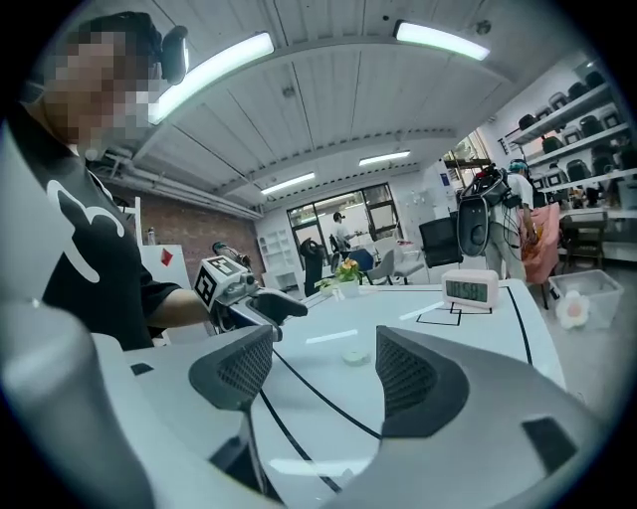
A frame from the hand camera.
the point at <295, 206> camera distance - 4.11 m
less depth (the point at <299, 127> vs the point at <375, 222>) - the point at <299, 127>
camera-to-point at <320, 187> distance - 4.06 m
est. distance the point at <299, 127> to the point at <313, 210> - 2.29 m
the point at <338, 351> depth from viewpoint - 0.29 m
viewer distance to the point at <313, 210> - 4.06 m
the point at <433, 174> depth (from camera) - 3.73 m
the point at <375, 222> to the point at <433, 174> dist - 2.59 m
